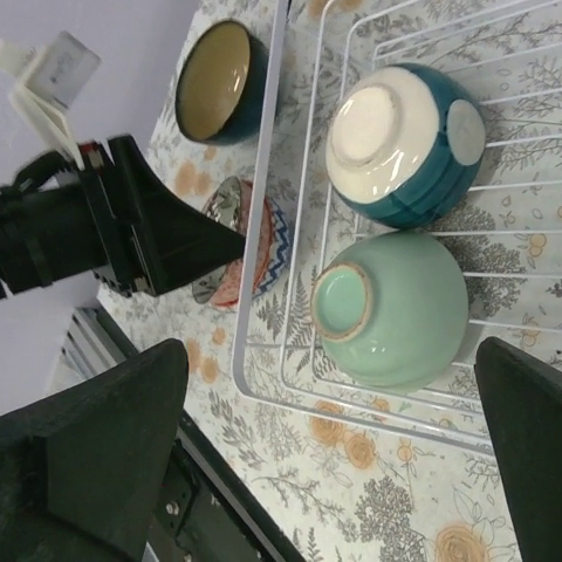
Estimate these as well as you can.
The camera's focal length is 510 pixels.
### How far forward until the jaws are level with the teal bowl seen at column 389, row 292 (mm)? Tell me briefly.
Something like 117 mm.

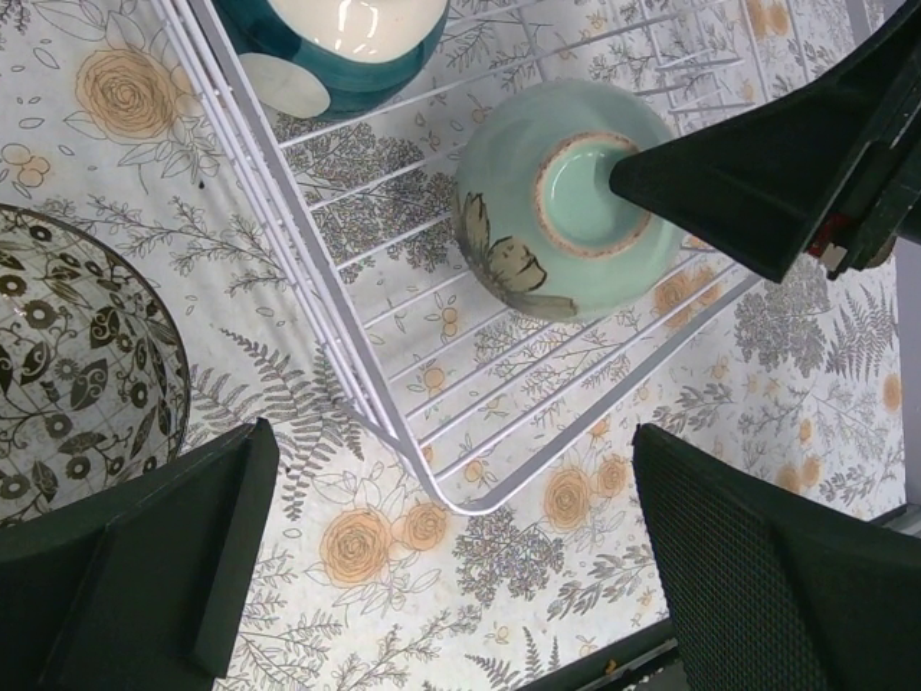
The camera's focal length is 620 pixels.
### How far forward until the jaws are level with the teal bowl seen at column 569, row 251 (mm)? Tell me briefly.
Something like 119 mm.

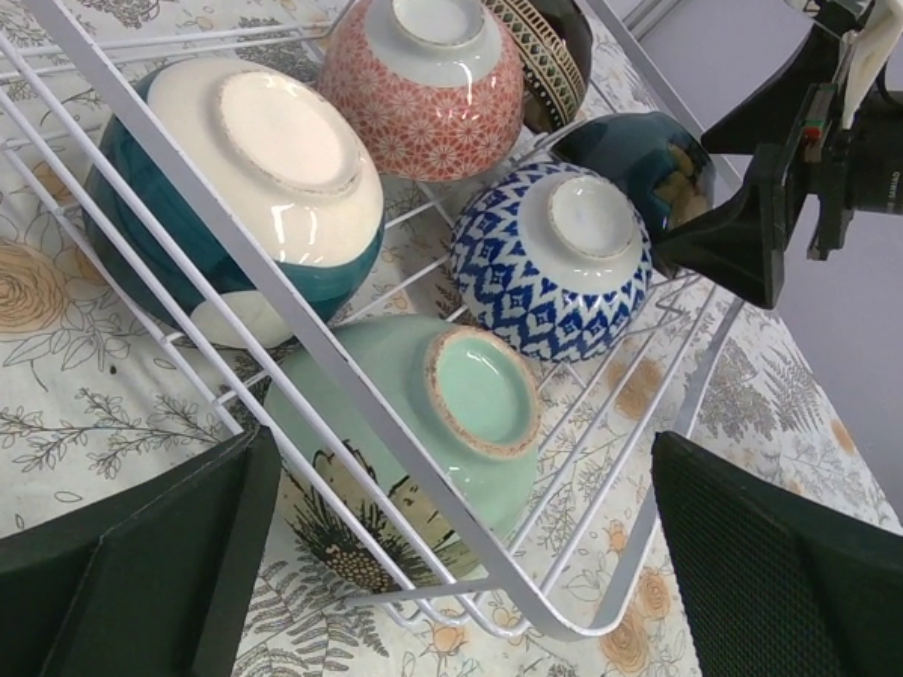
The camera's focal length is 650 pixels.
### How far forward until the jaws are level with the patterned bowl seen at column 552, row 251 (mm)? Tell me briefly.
Something like 164 mm.

